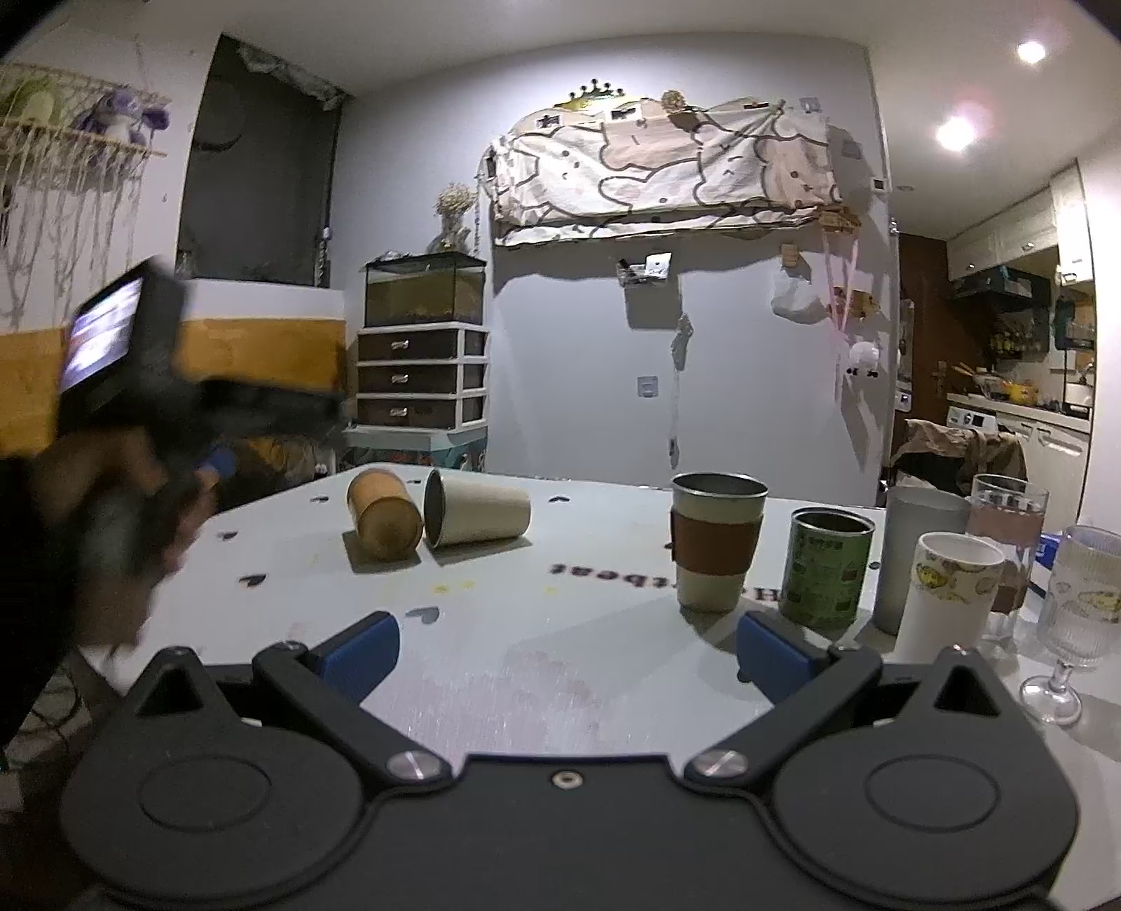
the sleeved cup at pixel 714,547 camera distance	15.4 in.
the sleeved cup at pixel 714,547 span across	2.7 in.
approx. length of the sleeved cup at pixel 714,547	4.7 in.
